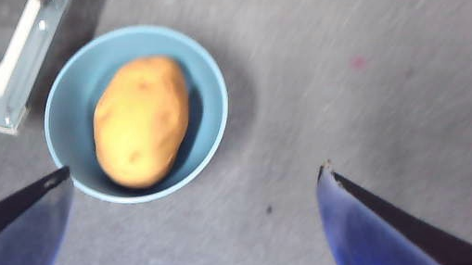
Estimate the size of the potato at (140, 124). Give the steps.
Actual span: about 8.9 cm
Opposite edges: (140, 57), (140, 187)
Apparent span = 187 - 57 = 130 px
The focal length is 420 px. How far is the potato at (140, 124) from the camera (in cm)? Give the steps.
Distance = focal length * actual span / apparent span = 420 * 8.9 / 130 = 28.8 cm
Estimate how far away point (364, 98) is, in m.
0.314
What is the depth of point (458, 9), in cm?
33.0
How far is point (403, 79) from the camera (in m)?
0.316
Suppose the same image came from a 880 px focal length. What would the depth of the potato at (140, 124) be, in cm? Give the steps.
Distance = focal length * actual span / apparent span = 880 * 8.9 / 130 = 60.2 cm
